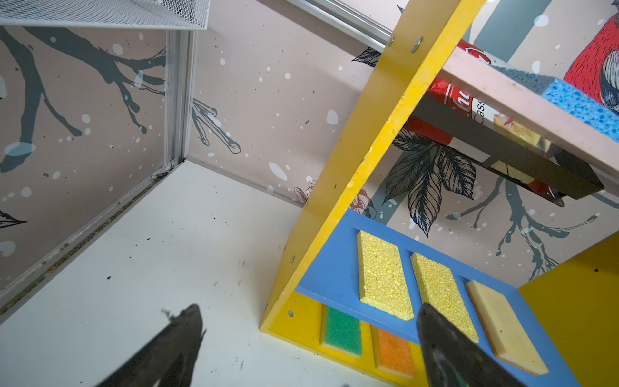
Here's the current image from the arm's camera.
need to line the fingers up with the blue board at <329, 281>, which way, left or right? To line up with the blue board at <329, 281>, the gripper must shift right.
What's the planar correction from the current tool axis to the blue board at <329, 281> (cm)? The in-plane displacement from the gripper axis to the blue board at <329, 281> amounts to 3.3cm to the right and 15.5cm down.
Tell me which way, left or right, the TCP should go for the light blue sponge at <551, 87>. The light blue sponge at <551, 87> lies to the gripper's right.
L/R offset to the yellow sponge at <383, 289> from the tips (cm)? The left/right gap between the gripper fingers and the yellow sponge at <383, 289> measures 11.0cm to the right.
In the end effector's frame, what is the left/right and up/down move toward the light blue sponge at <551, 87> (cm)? The alignment correction needed for the light blue sponge at <551, 87> in the gripper frame is 16.8cm to the right and 7.9cm up.
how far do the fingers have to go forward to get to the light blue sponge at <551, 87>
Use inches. The forward distance from the fingertips along the tool axis to the light blue sponge at <551, 87> is 3.8in.
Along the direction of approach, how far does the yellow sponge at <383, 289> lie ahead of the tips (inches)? The approach-axis offset between the TCP and the yellow sponge at <383, 289> is 6.1in.
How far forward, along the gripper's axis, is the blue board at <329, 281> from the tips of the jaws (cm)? The forward distance from the fingertips along the tool axis to the blue board at <329, 281> is 15.5cm.
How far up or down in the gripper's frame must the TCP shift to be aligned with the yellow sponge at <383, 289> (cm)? The up/down offset of the yellow sponge at <383, 289> from the tool axis, in the gripper's frame, is 17.1cm down.
